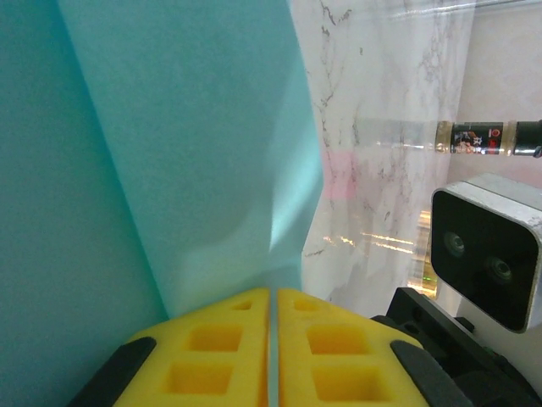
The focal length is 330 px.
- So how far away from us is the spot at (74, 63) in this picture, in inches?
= 2.1
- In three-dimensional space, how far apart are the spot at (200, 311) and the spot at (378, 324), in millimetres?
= 39
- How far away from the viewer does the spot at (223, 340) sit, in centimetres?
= 7.1
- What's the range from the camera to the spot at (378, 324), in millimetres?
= 69
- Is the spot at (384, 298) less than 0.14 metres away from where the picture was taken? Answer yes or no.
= No.
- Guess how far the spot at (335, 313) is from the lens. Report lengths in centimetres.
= 7.4
